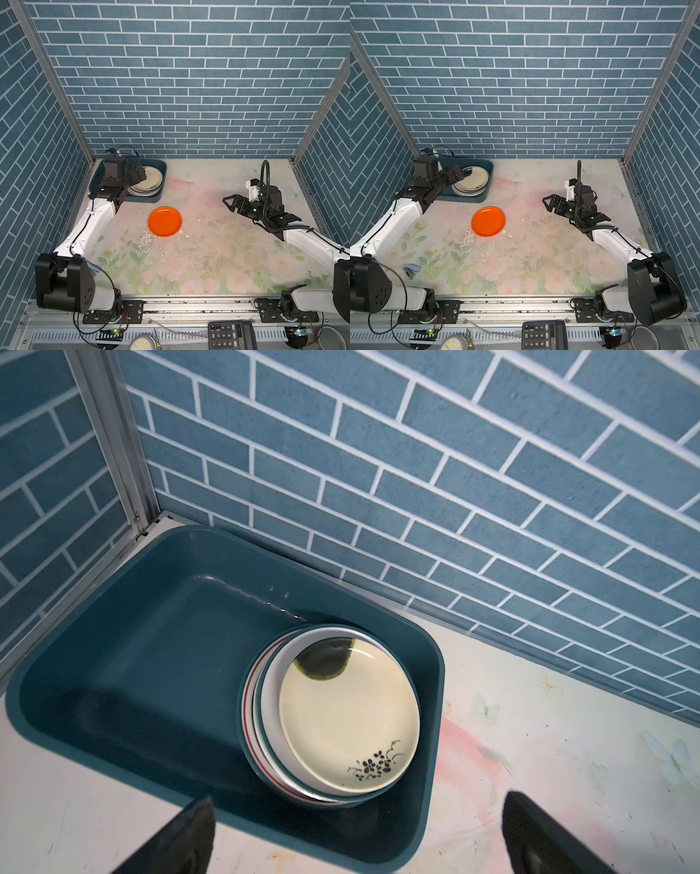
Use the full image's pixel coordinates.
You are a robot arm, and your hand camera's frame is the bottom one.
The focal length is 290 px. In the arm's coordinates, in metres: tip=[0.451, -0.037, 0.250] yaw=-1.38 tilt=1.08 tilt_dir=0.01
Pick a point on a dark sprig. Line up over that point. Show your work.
Dark sprig: at (371, 769)
Spot straight below the gripper: (284, 831)
Offset right in the picture ≈ 0.084 m
Offset up in the picture ≈ 0.049 m
Picture right, in the arm's axes = (cos(yaw), sin(yaw)) = (cos(-1.38), sin(-1.38)) = (0.190, -0.982)
Picture up, in the arm's axes = (-sin(yaw), cos(yaw)) = (0.982, 0.190)
Move = offset right × picture right + offset up × picture up = 0.084 × (0.190, -0.982) + 0.049 × (0.982, 0.190) = (0.064, -0.073) m
Goal = tip + move = (0.451, -0.037) + (0.064, -0.073) = (0.515, -0.110) m
Distance to move = √(0.064² + (-0.073)²) = 0.097 m
Already lined up (within 0.02 m)? 0.097 ≥ 0.02, so no
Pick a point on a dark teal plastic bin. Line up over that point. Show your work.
Dark teal plastic bin: at (130, 668)
Spot straight below the gripper: (284, 831)
Offset right in the picture ≈ -0.171 m
Offset up in the picture ≈ 0.140 m
Picture right, in the arm's axes = (cos(yaw), sin(yaw)) = (cos(-1.38), sin(-1.38)) = (0.190, -0.982)
Picture up, in the arm's axes = (-sin(yaw), cos(yaw)) = (0.982, 0.190)
Move = offset right × picture right + offset up × picture up = -0.171 × (0.190, -0.982) + 0.140 × (0.982, 0.190) = (0.105, 0.195) m
Goal = tip + move = (0.451, -0.037) + (0.105, 0.195) = (0.556, 0.158) m
Distance to move = √(0.105² + 0.195²) = 0.221 m
Already lined up (within 0.02 m)? 0.221 ≥ 0.02, so no
